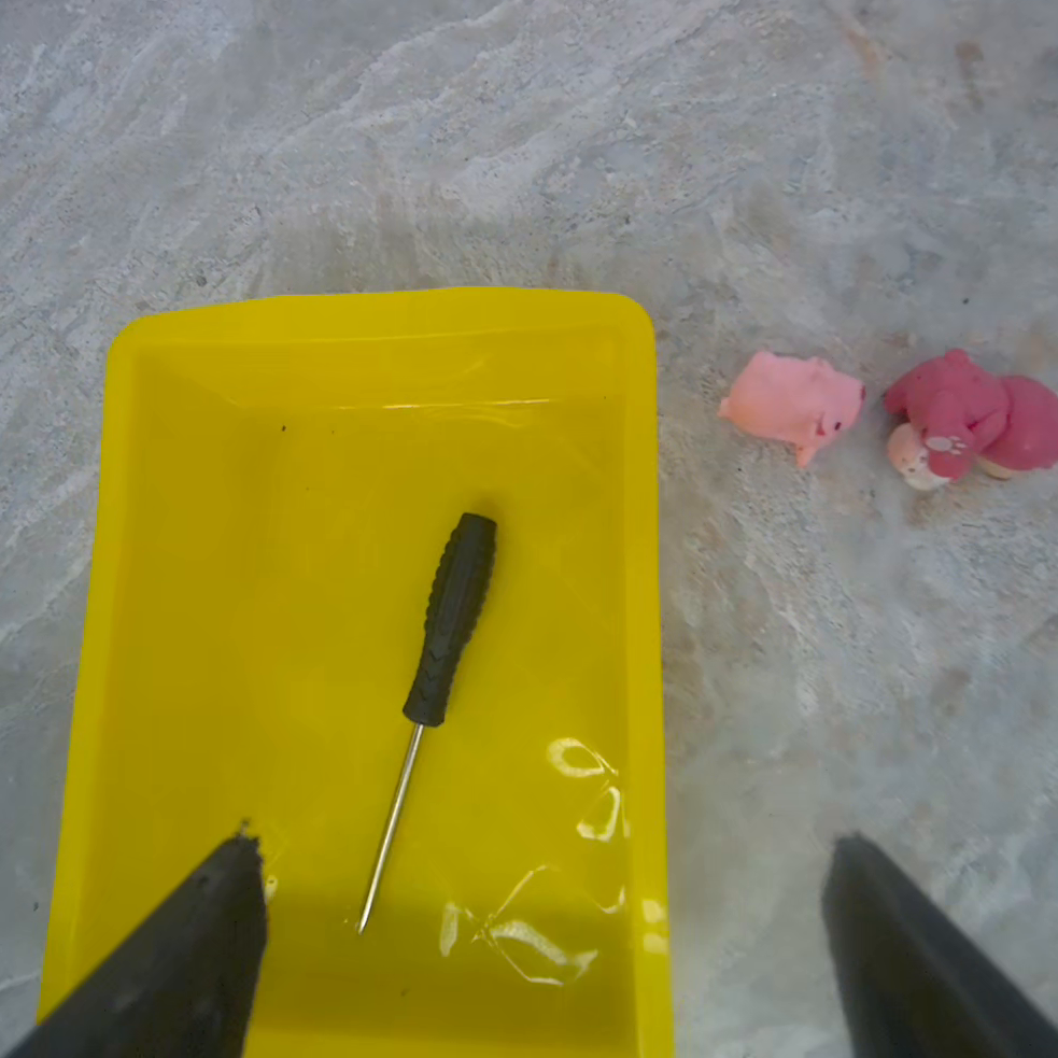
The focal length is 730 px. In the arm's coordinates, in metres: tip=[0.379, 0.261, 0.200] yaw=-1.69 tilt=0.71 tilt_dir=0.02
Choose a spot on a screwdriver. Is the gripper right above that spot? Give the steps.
Screwdriver: pixel (451, 625)
Spot straight below the gripper: (600, 730)
Offset right in the picture ~ -0.053 m
Offset up in the picture ~ 0.035 m
Picture right, in the arm's axes = (cos(yaw), sin(yaw)) = (cos(-1.69), sin(-1.69)) = (-0.119, -0.993)
Picture up, in the arm's axes = (-sin(yaw), cos(yaw)) = (0.993, -0.119)
Move = offset right * picture right + offset up * picture up = -0.053 * (-0.119, -0.993) + 0.035 * (0.993, -0.119) = (0.041, 0.048) m
Goal = tip + move = (0.379, 0.261) + (0.041, 0.048) = (0.420, 0.309) m
Length of the move = sqrt(0.041**2 + 0.048**2) = 0.063 m
Lined up (within 0.02 m)? 0.063 >= 0.02, so no
